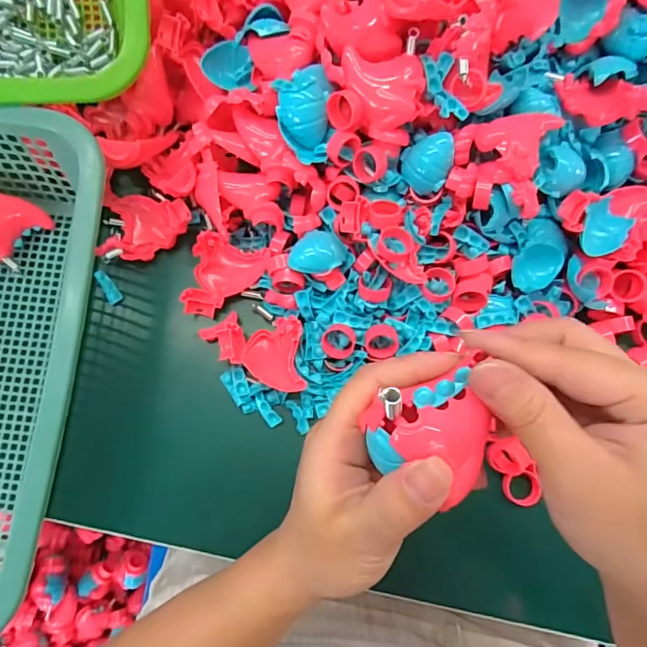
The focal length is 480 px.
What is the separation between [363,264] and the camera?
0.373 meters

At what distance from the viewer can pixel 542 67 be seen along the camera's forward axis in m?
0.355

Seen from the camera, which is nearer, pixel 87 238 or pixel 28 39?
pixel 87 238

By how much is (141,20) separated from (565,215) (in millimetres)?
341

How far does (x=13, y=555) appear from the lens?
0.281 meters

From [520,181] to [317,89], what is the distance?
0.525 feet

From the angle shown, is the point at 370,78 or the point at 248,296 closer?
the point at 370,78

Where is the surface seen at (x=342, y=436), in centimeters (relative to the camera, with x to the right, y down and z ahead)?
(0.8, 5.0, 21.2)

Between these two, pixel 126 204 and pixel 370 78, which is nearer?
pixel 370 78

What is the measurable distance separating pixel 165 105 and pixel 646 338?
1.433 feet

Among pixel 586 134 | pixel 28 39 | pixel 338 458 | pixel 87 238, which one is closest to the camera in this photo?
pixel 338 458

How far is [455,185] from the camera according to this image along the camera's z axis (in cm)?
35.1

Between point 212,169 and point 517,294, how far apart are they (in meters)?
0.258

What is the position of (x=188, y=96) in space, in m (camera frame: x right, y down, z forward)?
(-0.116, -0.195, 0.410)

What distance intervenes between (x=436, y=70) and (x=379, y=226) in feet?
0.384

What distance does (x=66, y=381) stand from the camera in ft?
0.988

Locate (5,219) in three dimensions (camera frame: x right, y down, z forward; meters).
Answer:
(-0.250, -0.081, 0.375)

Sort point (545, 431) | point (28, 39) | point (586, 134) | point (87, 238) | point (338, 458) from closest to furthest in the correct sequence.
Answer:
point (545, 431) → point (338, 458) → point (87, 238) → point (586, 134) → point (28, 39)

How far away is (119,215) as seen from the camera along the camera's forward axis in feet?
1.330

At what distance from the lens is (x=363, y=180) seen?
0.369 metres

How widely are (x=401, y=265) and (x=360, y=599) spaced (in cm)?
28.0

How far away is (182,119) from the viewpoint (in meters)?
0.413

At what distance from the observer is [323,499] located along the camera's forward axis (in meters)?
0.209
